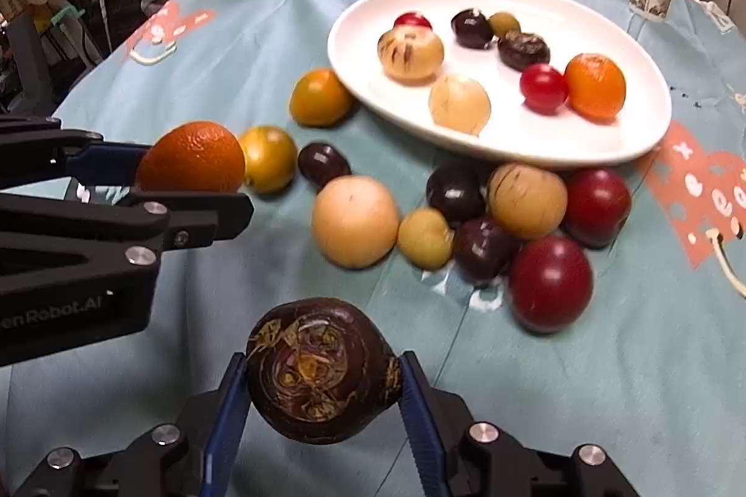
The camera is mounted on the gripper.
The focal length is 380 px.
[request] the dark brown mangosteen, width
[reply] 0.042 m
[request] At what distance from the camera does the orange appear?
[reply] 0.124 m
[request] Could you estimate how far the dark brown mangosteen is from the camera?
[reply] 0.101 m
